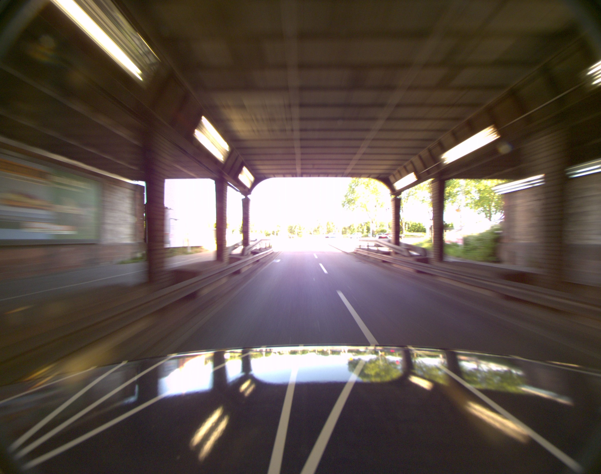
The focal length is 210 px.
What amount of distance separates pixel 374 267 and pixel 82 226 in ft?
43.5

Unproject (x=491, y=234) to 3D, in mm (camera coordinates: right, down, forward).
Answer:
(11257, -303, 12516)

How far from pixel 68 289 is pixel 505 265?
18224mm

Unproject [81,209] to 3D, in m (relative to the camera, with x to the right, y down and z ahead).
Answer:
(-8.84, -1.20, 8.49)

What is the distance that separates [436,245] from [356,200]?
205 ft

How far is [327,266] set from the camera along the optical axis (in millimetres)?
11998

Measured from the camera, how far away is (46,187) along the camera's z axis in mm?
7321

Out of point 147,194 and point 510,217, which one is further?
point 510,217

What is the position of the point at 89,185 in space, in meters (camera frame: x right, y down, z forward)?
(-8.87, -2.27, 8.81)

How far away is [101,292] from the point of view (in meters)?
5.84

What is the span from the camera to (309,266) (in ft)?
36.9

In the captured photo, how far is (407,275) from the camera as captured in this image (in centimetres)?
867

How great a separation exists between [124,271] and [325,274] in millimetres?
8670

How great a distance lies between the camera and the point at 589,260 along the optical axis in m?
7.95

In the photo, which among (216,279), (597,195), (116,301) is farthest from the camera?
(597,195)

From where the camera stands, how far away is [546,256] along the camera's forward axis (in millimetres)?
3999

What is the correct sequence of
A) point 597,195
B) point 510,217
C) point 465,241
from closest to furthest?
point 597,195
point 510,217
point 465,241

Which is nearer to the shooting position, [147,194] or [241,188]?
[147,194]

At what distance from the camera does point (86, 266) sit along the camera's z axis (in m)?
8.70

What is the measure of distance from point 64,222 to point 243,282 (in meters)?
7.15

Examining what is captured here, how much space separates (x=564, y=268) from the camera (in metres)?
3.93

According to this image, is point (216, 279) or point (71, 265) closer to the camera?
point (216, 279)

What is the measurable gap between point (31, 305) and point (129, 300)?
3800 millimetres
